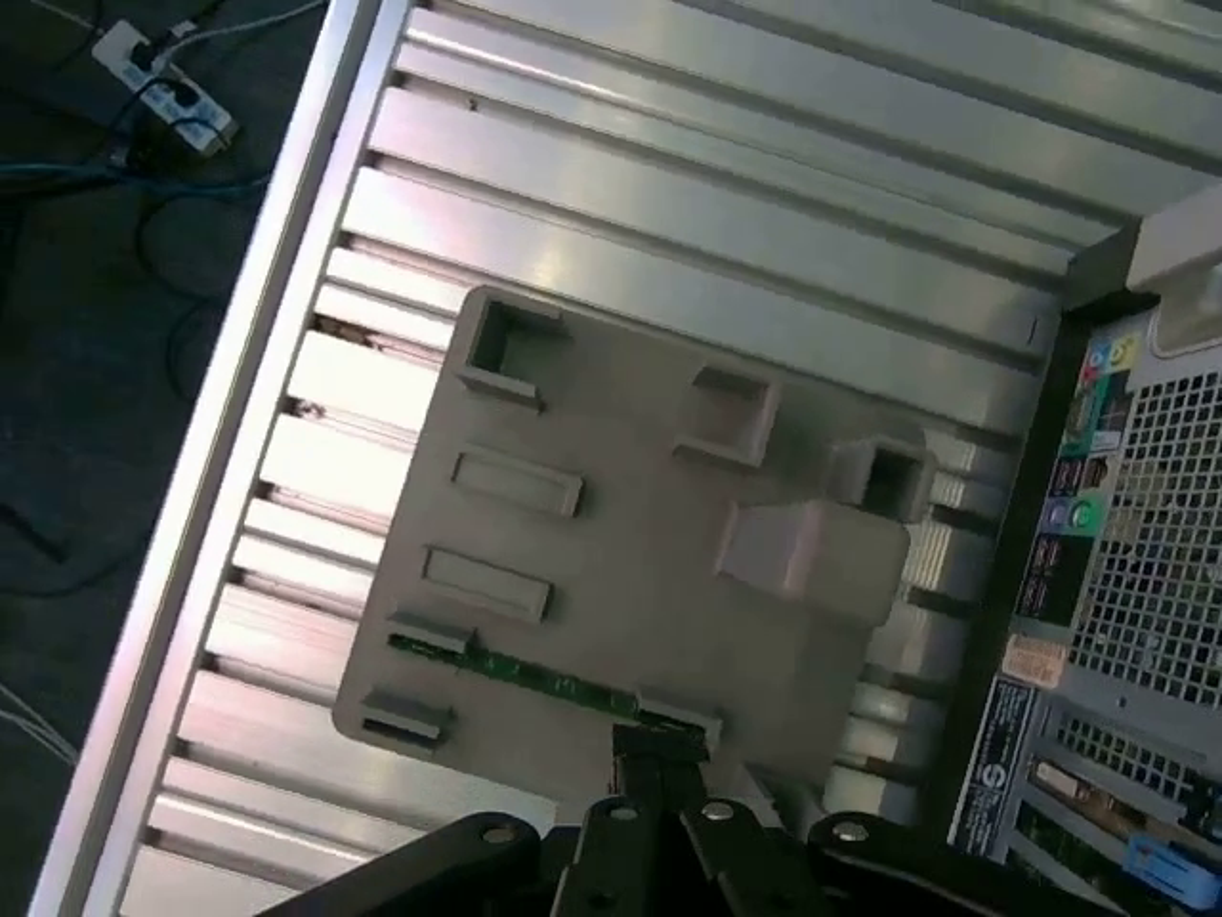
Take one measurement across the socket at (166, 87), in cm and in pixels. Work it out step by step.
Physical span ~ 7.3 cm
Edge pixels: (149, 106), (181, 71)
Apparent span = sqrt((181 - 149)**2 + (106 - 71)**2) = 47 px
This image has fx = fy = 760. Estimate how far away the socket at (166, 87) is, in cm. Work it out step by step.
Distance = focal length * physical span / apparent span = 760 * 7.3 / 47 = 118.0 cm
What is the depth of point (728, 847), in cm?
10.7
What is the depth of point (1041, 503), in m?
0.328
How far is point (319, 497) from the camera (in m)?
0.338
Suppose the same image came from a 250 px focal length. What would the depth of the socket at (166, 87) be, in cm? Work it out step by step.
Distance = focal length * physical span / apparent span = 250 * 7.3 / 47 = 38.8 cm
